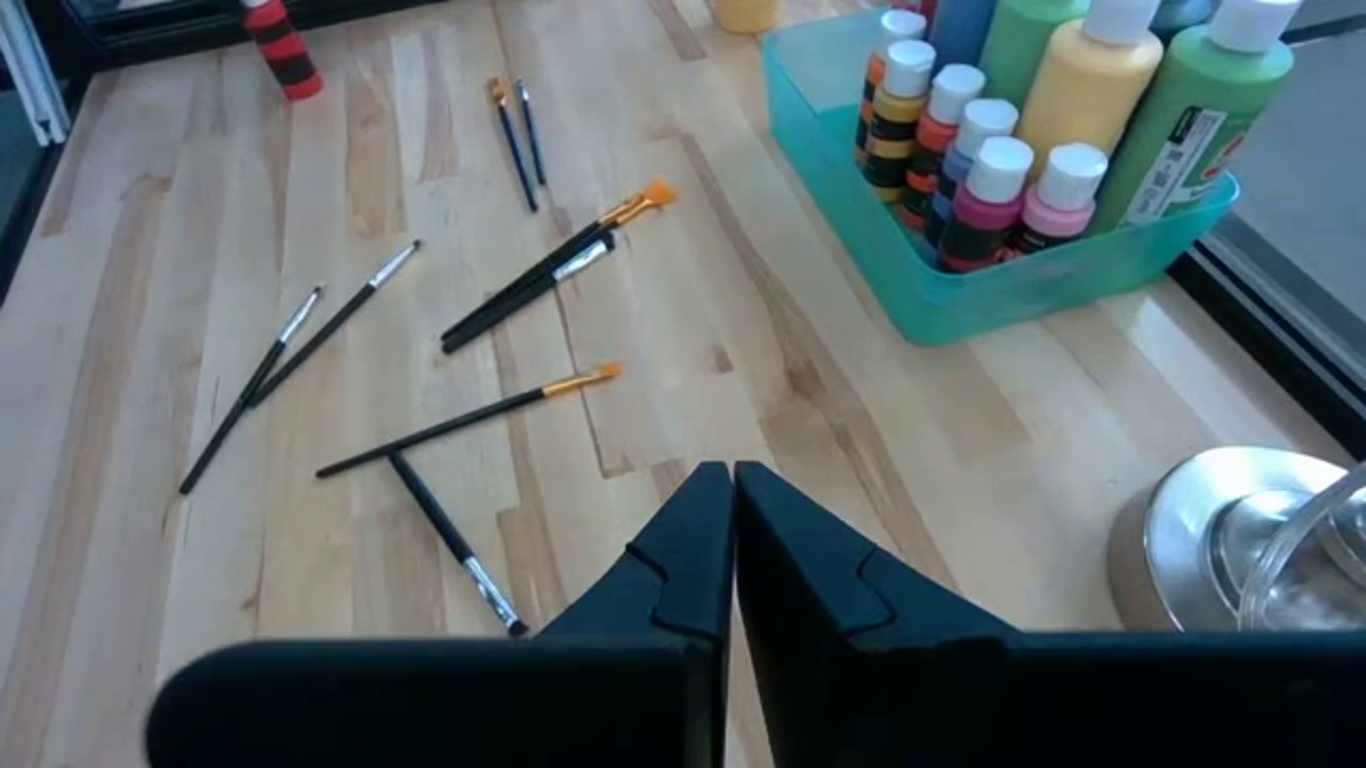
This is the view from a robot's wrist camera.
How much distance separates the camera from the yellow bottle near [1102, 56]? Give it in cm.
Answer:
31.6cm.
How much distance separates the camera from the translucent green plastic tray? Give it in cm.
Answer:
35.9cm.
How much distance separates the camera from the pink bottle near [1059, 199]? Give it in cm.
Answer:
33.3cm.
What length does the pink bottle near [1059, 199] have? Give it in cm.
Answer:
5.2cm.
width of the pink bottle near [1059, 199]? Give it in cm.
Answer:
3.2cm.
